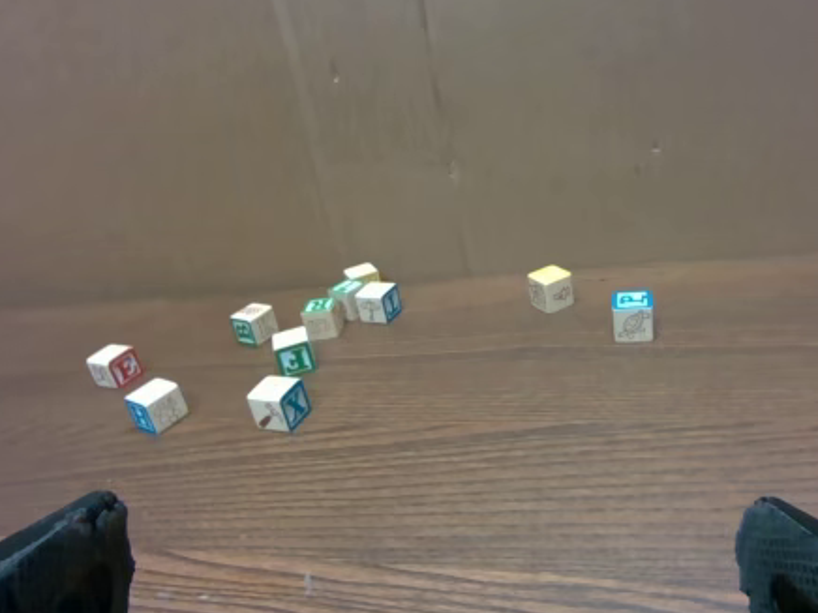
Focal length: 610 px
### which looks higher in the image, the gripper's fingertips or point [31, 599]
The gripper's fingertips

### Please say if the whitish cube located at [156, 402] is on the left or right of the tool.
Left

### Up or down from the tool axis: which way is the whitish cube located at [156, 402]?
Down

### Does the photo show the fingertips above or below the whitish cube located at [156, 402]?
Below

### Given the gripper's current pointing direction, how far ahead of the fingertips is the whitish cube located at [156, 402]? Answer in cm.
32.6 centimeters

